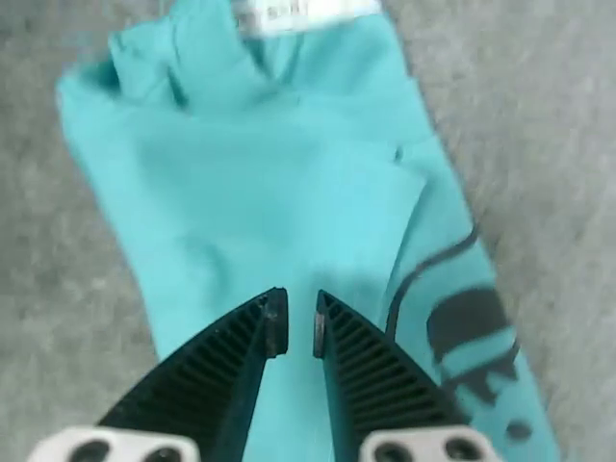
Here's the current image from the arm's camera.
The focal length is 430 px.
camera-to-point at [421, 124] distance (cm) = 15.6
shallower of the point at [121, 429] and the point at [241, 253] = point at [121, 429]
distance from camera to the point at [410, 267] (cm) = 16.5
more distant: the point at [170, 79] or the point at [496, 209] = point at [496, 209]
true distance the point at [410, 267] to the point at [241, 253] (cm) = 6.4
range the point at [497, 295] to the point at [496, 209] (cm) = 3.4
